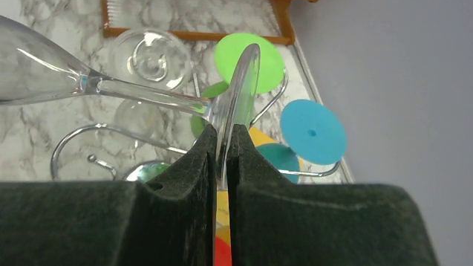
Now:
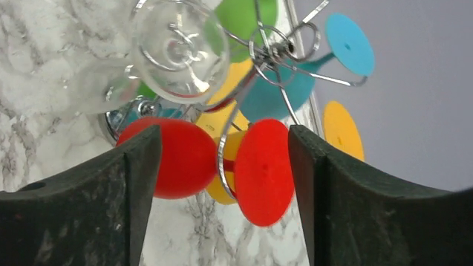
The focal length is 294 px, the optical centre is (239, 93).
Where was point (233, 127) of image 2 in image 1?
hidden
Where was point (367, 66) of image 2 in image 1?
[337, 151]
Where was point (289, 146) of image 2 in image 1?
on the gripper
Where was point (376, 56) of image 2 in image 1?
[400, 113]
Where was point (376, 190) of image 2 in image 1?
on the gripper
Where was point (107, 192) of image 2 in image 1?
on the gripper
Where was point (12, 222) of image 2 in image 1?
on the gripper
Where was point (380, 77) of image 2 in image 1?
[409, 136]
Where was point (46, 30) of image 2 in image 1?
[66, 136]
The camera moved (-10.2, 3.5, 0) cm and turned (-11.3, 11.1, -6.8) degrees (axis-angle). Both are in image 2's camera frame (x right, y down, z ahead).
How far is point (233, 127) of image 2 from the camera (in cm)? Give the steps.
Match in image 1: hidden, so can't triangulate
Depth ≈ 59.8 cm
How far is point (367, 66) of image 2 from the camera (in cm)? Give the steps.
Match in image 1: (337, 151)
Lens distortion: small
With the camera's turn undone = (337, 151) rotated by (11.3, -11.1, 6.8) degrees = (272, 98)
Parallax in x = 272 − 367 = -95 px
Pixels from centre = 272 − 239 = 33 px
Depth = (focal length × move right − pixels from centre × move ahead) / parallax = (294 × (-10.2) − 33 × 0) / (-95) = (-2998.8 − 0) / (-95) = -2998.8 / (-95) = 31.6 cm
